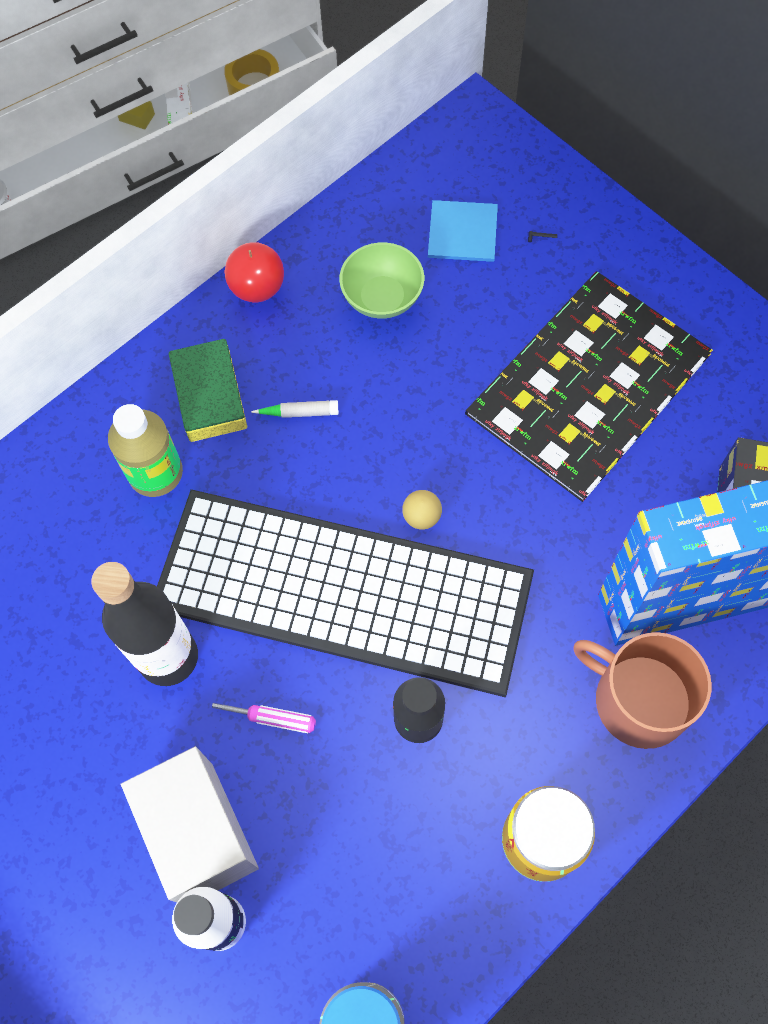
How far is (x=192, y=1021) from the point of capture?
988 millimetres

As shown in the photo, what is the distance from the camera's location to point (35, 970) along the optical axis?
3.301ft

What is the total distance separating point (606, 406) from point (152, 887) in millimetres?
653

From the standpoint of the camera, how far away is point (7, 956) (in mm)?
1011

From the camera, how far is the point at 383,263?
1.263 m

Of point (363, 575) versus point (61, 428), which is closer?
point (363, 575)

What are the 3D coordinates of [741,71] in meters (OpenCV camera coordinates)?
(0.379, -0.467, 1.208)

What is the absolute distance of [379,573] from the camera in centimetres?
112.2

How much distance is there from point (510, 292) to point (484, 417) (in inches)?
6.43

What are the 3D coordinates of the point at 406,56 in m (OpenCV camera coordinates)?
(0.025, -0.500, 1.250)

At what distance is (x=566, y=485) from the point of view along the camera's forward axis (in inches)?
45.75

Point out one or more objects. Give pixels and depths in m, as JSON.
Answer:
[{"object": "jar", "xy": [548, 833], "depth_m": 0.950}, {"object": "bowl", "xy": [381, 280], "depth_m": 1.266}]

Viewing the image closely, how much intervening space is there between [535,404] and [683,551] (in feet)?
1.085

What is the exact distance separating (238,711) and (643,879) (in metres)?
0.866

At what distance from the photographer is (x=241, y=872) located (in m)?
1.001

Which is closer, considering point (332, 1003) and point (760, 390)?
point (332, 1003)

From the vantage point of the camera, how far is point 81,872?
3.402ft

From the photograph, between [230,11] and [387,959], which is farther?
[230,11]
